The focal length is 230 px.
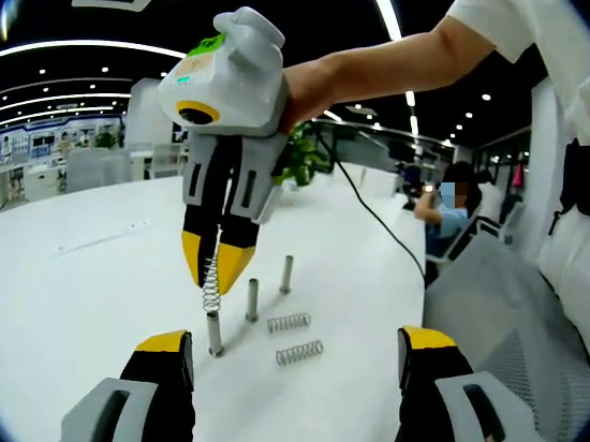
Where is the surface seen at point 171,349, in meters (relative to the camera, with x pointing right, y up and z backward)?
(-0.052, -0.054, -0.074)

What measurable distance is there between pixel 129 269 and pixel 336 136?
585.9cm

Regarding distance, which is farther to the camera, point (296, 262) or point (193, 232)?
point (296, 262)

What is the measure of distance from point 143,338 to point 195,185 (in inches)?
7.36

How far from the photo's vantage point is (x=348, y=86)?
0.614 feet

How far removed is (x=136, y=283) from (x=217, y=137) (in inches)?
10.43

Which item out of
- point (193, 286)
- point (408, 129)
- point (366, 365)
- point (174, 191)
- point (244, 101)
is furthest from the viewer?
point (408, 129)

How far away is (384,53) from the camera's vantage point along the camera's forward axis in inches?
6.58

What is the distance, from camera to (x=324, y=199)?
1.024 metres

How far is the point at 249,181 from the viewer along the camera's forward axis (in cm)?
15.8

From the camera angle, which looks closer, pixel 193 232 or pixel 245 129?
pixel 245 129

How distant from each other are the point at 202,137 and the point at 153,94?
5.985 m

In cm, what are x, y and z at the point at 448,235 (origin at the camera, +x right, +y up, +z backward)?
(76.9, -6.7, -94.9)

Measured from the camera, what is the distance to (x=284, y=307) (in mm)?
300

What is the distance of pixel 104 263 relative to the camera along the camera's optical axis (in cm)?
29.4

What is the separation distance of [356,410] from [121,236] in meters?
0.525

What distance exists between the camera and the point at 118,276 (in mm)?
277

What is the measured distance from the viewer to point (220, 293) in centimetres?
17.2

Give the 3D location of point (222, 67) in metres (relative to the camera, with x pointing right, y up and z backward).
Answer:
(-0.037, 0.079, -0.093)

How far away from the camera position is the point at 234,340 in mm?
227

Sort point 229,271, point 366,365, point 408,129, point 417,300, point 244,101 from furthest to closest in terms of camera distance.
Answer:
point 408,129 → point 417,300 → point 366,365 → point 229,271 → point 244,101

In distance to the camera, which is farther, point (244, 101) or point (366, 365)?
point (366, 365)

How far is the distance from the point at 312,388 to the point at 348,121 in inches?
251.00
